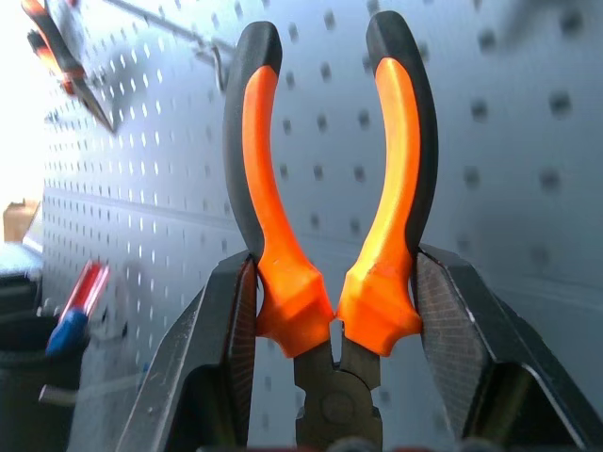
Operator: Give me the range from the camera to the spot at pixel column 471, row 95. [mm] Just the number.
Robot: 131
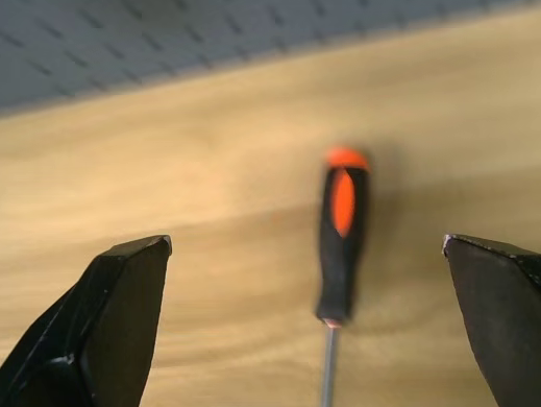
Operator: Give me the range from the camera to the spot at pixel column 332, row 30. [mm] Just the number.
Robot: 244
